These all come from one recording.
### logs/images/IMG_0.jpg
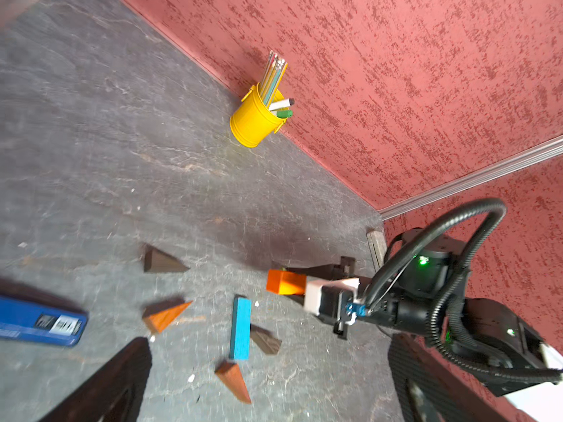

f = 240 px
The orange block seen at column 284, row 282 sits 36 centimetres from the camera.
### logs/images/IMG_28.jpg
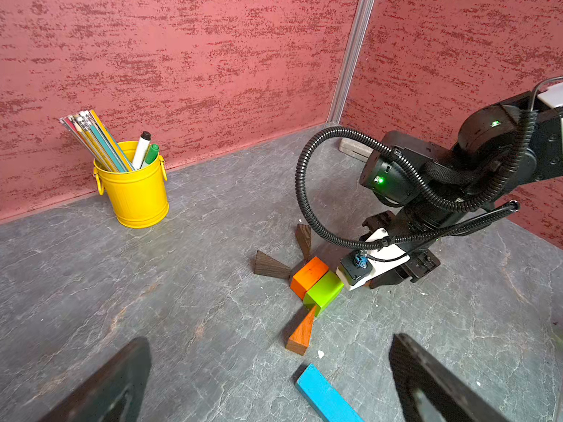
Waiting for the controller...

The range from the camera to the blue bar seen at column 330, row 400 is 29 centimetres.
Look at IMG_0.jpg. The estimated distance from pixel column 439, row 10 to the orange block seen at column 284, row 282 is 59 centimetres.
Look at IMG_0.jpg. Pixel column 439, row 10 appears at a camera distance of 51 centimetres.
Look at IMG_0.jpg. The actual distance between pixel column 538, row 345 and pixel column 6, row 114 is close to 70 centimetres.
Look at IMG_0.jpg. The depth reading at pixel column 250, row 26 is 54 centimetres.
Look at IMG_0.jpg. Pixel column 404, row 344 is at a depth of 9 centimetres.
